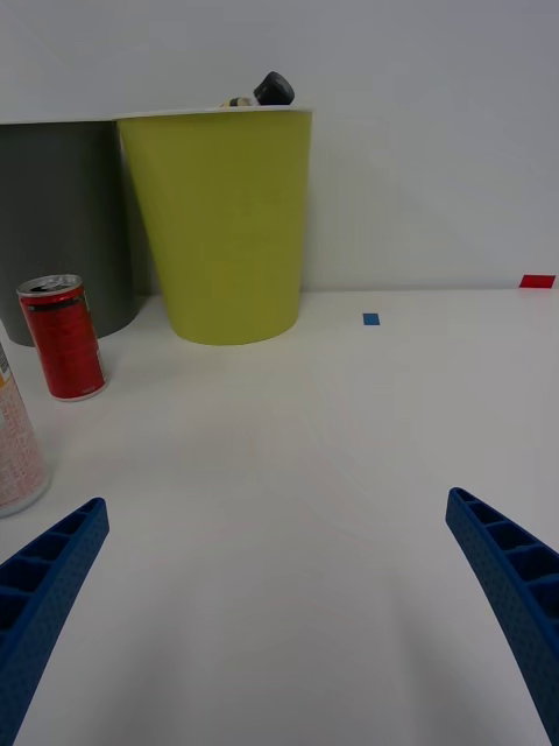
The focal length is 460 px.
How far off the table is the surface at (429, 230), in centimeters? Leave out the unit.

8.1

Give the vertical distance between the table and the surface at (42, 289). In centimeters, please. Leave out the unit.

10.2

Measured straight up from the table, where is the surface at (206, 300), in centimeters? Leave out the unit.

5.3

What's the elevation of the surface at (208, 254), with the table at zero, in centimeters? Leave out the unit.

10.3

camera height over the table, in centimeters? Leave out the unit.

22.3

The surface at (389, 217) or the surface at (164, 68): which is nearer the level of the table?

surface at (389, 217)

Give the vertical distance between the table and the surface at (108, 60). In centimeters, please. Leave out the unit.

28.7

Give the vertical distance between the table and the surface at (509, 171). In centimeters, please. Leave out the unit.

15.3

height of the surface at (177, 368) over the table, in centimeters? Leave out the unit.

0.0

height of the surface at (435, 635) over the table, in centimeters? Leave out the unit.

0.0

